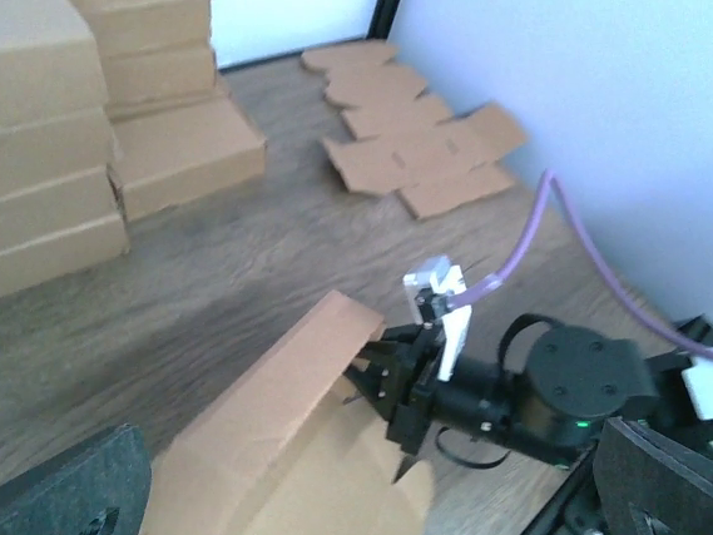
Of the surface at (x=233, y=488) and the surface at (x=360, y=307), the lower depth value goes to the surface at (x=233, y=488).
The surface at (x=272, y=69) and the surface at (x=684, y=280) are 69.8 centimeters apart.
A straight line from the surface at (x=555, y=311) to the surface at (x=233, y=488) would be 50.9 centimeters long.
